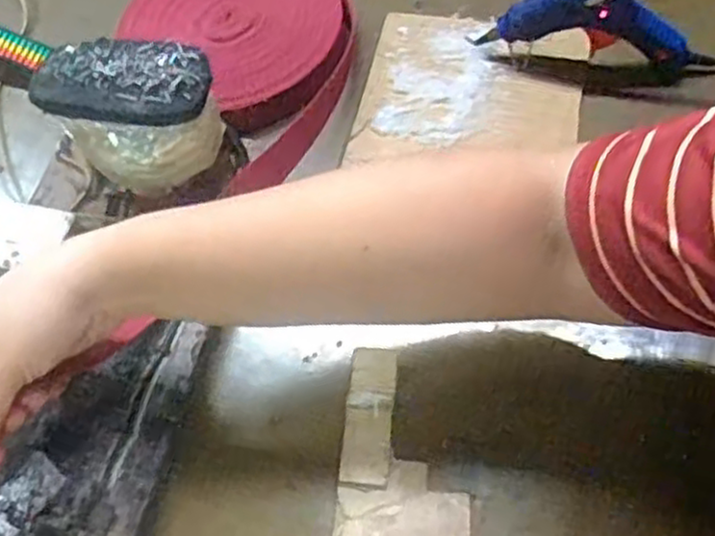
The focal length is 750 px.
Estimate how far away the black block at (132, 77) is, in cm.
43.3
